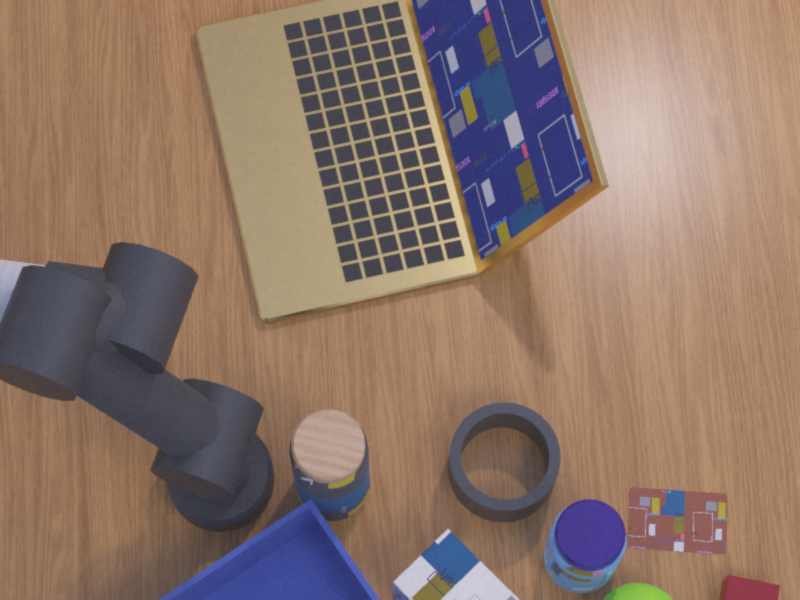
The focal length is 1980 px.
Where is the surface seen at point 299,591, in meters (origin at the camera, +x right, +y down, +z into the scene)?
(-0.086, 0.251, 1.708)

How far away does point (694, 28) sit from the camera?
1884 mm

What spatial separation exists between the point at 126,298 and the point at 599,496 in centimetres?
50.2

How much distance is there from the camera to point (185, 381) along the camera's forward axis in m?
1.601

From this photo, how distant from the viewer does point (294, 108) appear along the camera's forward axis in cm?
184.2

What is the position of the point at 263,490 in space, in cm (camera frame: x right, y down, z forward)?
(-11.7, 16.3, 170.3)

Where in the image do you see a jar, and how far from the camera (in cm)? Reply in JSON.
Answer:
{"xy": [331, 463], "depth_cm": 159.5}

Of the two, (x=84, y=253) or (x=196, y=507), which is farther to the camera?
(x=84, y=253)

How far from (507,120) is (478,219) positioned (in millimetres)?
96

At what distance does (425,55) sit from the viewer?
6.079 feet

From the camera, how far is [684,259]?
5.935ft

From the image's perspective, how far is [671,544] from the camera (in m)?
1.724

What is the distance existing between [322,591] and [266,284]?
0.282 metres

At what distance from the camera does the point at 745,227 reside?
1.819m

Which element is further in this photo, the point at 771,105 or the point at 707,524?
the point at 771,105

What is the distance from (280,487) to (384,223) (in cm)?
25.9

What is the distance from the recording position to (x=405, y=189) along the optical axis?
1.817 metres
